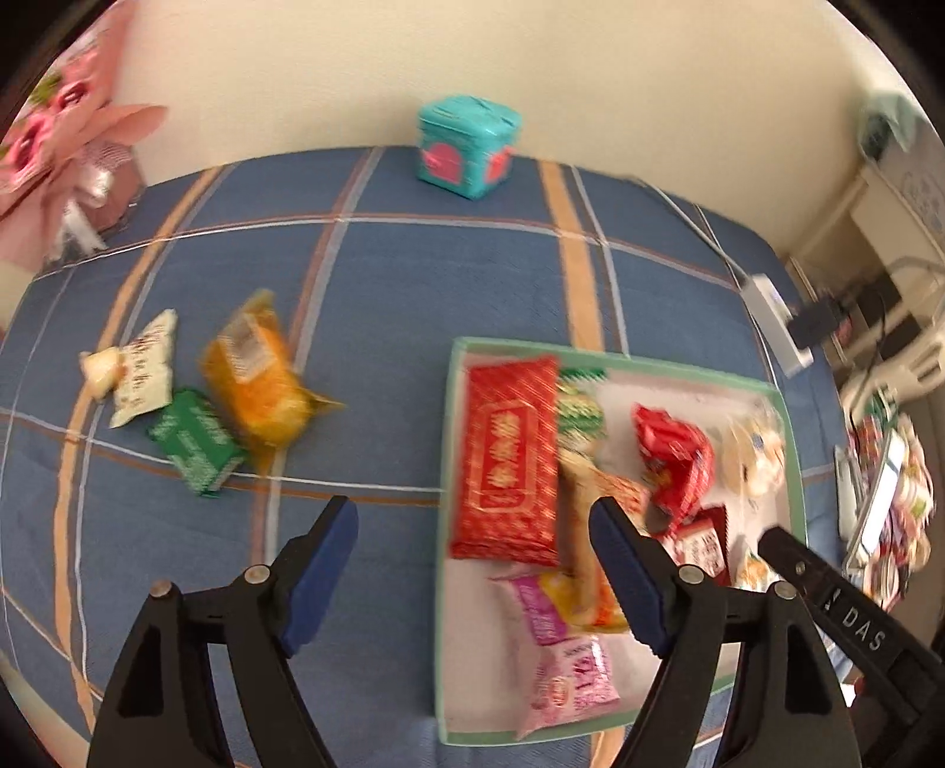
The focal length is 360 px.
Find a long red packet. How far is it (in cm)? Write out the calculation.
Location: (507, 461)
Edges: (460, 461), (557, 461)
Size in pixels = 557 - 460 = 97 px
Actual size ≈ 5.4 cm
Distance = focal length × actual size / size in pixels = 360 × 5.4 / 97 = 20.0 cm
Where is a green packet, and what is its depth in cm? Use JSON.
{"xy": [195, 443], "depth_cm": 17.0}
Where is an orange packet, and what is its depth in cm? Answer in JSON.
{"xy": [259, 384], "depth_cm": 17.3}
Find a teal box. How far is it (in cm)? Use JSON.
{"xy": [466, 147], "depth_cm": 25.9}
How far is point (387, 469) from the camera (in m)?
0.206
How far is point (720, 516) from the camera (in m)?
0.188
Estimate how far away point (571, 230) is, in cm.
30.4
